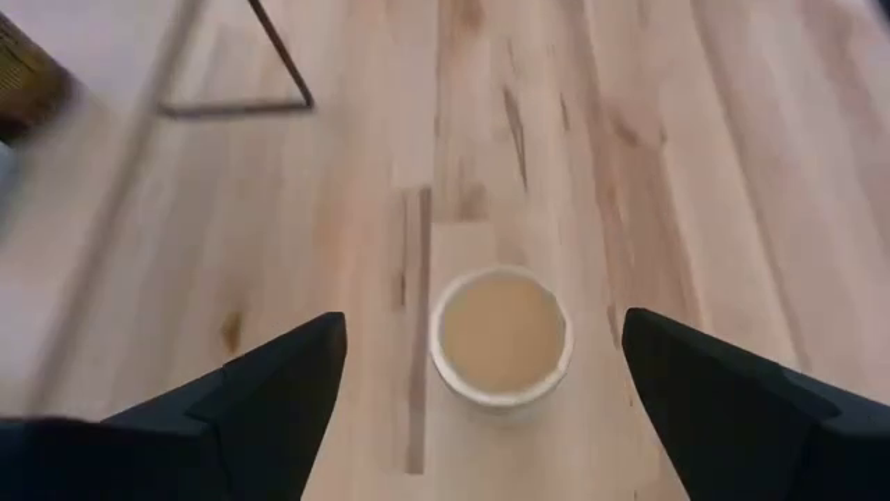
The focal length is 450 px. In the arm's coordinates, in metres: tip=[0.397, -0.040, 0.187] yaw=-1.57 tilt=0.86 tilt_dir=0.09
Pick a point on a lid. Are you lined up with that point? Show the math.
Lid: at (502, 338)
Going straight down, the gripper lands at: (494, 394)
Gap right in the image: about 0.004 m
Gap up in the image: about 0.022 m
Image right, in the arm's axes = (cos(yaw), sin(yaw)) = (cos(-1.57), sin(-1.57)) = (0.001, -1.000)
Image up, in the arm's axes = (-sin(yaw), cos(yaw)) = (1.000, 0.001)
Move = gap right * image right + gap up * image up = 0.004 * (0.001, -1.000) + 0.022 * (1.000, 0.001) = (0.022, -0.004) m
Goal = tip + move = (0.397, -0.040) + (0.022, -0.004) = (0.419, -0.044) m
Length of the move = sqrt(0.022^2 + (-0.004)^2) = 0.022 m
Lined up (within 0.02 m)? 0.022 >= 0.02, so no
